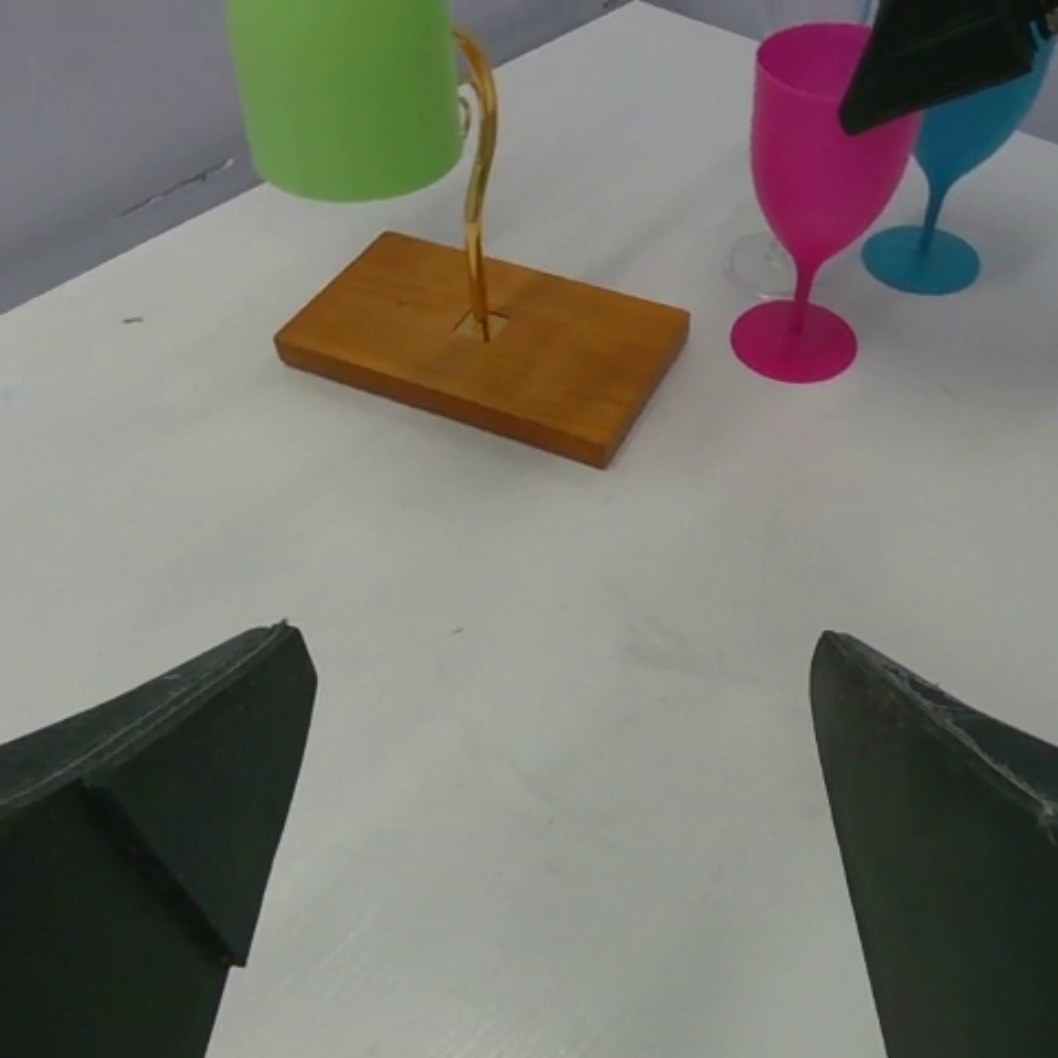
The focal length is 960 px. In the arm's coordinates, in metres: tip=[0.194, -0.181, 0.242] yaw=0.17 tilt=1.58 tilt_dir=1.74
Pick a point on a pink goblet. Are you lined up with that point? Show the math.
Pink goblet: at (829, 175)
Where the gripper would land if it went straight down: (589, 1026)
Gap right in the picture ≈ 0.113 m
Gap up in the picture ≈ 0.339 m
Picture right, in the arm's axes = (cos(yaw), sin(yaw)) = (cos(0.17), sin(0.17)) = (0.986, 0.169)
Picture up, in the arm's axes = (-sin(yaw), cos(yaw)) = (-0.169, 0.986)
Move = gap right × picture right + gap up × picture up = 0.113 × (0.986, 0.169) + 0.339 × (-0.169, 0.986) = (0.054, 0.353) m
New position = tip + move = (0.194, -0.181) + (0.054, 0.353) = (0.248, 0.172) m
Length of the move = √(0.054² + 0.353²) = 0.357 m
Lined up (within 0.02 m)? 0.357 ≥ 0.02, so no
